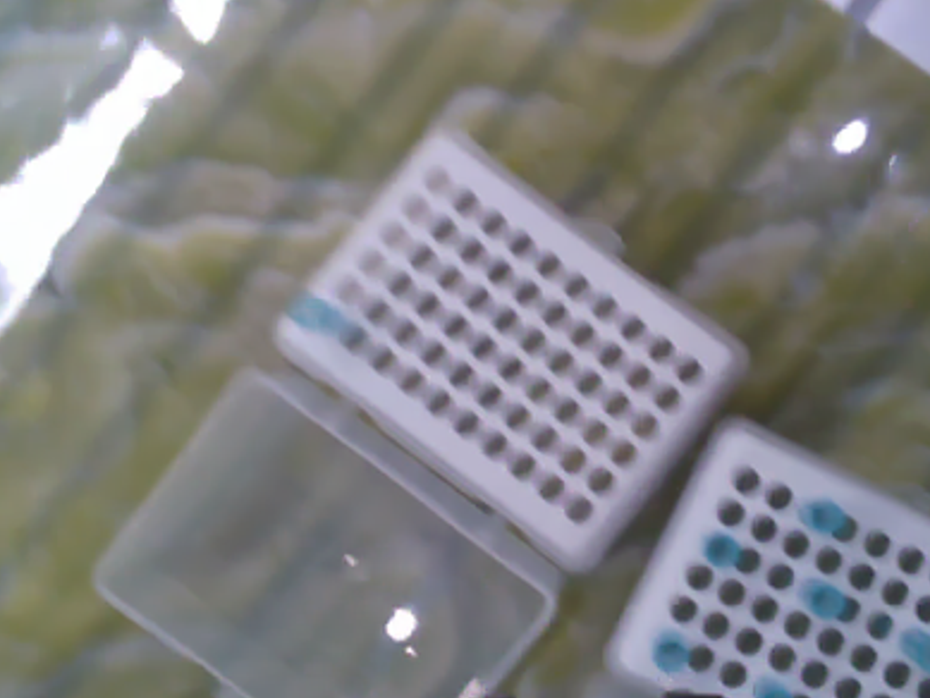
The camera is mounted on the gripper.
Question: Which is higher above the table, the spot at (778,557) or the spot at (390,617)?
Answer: The spot at (778,557)

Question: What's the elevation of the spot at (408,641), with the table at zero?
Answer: 0 mm

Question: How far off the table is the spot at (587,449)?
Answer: 57 mm

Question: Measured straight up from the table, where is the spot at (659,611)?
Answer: 57 mm

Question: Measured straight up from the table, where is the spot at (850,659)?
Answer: 57 mm

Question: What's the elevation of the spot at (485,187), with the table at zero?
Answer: 54 mm

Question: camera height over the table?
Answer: 370 mm

